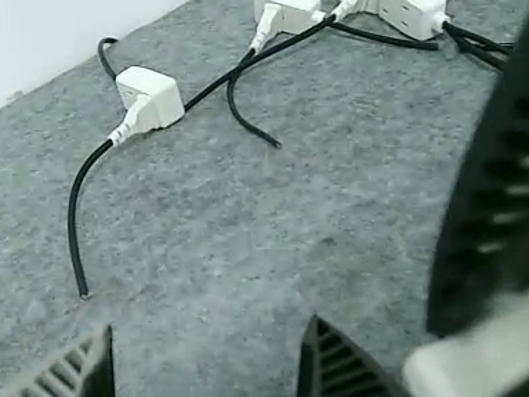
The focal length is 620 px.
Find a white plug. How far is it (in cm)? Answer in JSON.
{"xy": [149, 93], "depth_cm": 40.3}
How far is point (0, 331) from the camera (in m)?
0.316
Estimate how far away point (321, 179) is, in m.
0.349
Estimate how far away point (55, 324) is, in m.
0.311
